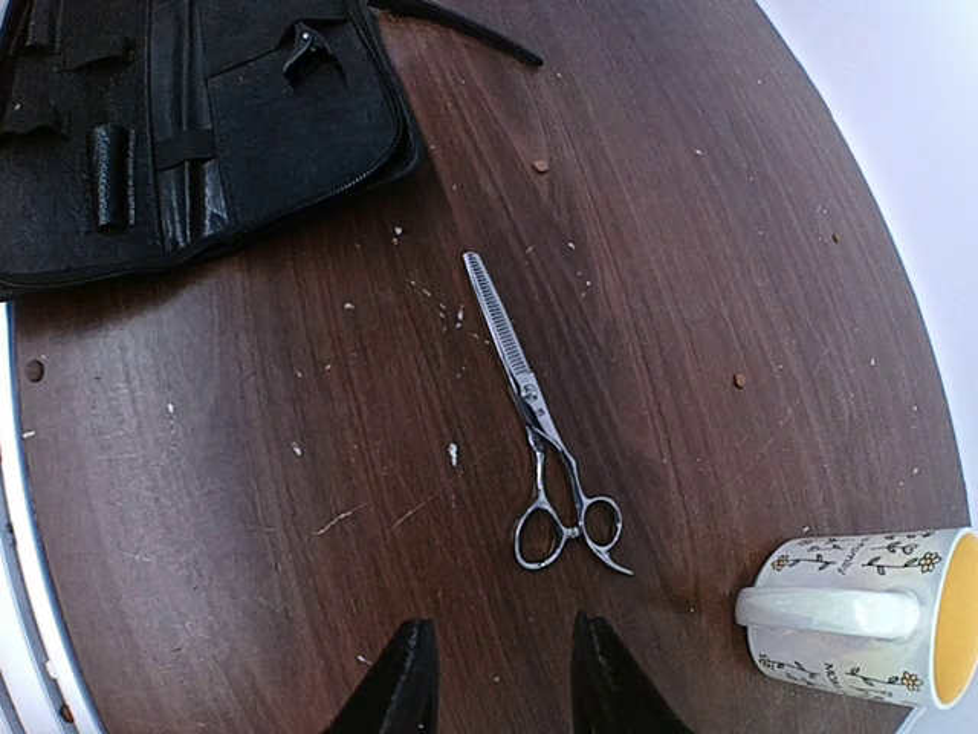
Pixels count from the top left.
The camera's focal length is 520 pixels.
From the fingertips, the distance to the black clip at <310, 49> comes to 23.7 cm.
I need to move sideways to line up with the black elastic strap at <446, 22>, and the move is 3.4 cm left.
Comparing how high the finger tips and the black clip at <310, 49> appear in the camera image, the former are lower.
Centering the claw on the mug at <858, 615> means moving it 13.7 cm right and 6.2 cm down.
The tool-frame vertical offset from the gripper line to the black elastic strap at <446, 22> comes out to 17.2 cm up.
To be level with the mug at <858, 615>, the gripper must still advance 3.6 cm.
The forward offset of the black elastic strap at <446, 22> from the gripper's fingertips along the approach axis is 27.5 cm.
